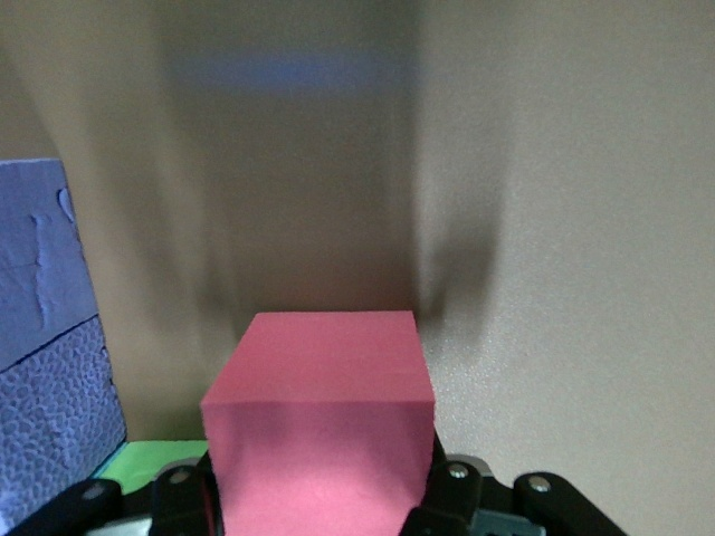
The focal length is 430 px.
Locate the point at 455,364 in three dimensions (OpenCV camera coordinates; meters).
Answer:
(0.038, 0.038, 0.171)

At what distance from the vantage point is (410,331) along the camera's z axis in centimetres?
14.6

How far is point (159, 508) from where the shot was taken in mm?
97

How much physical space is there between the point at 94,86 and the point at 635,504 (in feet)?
0.89

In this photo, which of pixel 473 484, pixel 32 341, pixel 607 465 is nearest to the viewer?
pixel 473 484

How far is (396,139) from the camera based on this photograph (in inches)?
5.88

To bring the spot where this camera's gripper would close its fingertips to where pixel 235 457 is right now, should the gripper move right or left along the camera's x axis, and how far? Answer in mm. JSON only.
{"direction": "left", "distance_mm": 22}

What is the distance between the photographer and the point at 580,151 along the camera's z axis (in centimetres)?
14.6

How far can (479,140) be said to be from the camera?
147 mm

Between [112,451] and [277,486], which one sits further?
[112,451]

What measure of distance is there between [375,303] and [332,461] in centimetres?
6.8

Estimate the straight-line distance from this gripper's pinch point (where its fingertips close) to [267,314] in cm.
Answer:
4.9

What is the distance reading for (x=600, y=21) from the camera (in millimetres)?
135

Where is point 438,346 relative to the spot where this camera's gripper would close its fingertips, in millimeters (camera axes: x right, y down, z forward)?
(42, -30, 6)

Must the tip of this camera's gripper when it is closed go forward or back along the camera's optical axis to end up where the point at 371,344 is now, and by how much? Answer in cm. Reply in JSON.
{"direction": "back", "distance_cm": 2.7}

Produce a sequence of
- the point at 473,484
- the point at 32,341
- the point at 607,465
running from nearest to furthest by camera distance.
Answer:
the point at 473,484 < the point at 32,341 < the point at 607,465

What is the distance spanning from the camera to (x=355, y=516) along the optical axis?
0.12m

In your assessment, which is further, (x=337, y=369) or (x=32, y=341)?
(x=32, y=341)

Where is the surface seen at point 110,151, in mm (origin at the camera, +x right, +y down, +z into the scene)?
(-92, -44, 158)

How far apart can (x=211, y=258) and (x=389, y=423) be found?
0.10 metres

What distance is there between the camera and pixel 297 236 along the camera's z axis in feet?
0.53

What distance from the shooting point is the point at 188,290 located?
0.561 feet

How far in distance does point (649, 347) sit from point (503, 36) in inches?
4.94

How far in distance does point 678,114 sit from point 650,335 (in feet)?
0.26

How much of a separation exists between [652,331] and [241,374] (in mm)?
149

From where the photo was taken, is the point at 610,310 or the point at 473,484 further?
the point at 610,310

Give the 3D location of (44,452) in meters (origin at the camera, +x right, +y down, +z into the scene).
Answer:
(-0.109, 0.063, 0.147)
